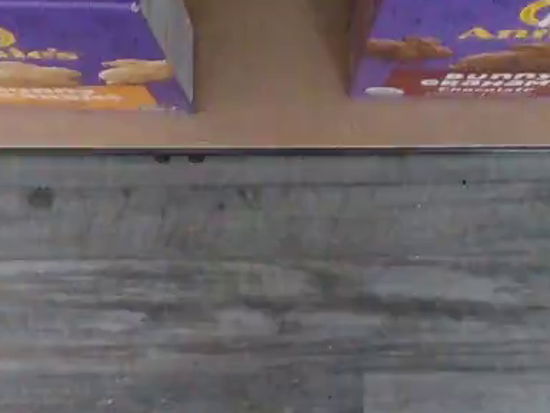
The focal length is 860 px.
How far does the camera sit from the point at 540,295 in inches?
21.83

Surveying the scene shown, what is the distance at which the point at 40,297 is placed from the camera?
0.56m

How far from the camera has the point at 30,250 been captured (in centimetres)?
56.2

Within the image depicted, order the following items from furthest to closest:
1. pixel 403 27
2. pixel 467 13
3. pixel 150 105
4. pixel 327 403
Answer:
pixel 327 403 → pixel 150 105 → pixel 403 27 → pixel 467 13

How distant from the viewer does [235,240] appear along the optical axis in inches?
22.08

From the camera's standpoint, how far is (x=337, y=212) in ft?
1.84

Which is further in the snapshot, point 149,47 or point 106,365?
point 106,365

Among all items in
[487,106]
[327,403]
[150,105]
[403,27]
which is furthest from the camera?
[327,403]

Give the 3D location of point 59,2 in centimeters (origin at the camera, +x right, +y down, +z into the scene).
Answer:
(-7.4, -6.9, 29.9)

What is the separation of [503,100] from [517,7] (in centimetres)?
17.4

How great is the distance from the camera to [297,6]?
1.645 ft

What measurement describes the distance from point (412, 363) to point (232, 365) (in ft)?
0.38

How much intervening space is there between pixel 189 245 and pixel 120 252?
45 millimetres

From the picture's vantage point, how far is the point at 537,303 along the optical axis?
0.55 m

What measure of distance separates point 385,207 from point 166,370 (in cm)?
17.8

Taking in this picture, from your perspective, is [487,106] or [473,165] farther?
[473,165]

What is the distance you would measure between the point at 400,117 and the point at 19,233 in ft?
0.84

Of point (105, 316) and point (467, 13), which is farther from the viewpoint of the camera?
point (105, 316)

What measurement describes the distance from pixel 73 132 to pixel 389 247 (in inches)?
8.32

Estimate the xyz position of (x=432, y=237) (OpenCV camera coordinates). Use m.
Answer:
(0.102, 0.020, 0.559)

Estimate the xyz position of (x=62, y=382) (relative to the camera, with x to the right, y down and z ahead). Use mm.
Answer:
(-139, 114, 554)

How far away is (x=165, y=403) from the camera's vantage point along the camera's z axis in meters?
0.55

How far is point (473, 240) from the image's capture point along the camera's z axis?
55.8cm
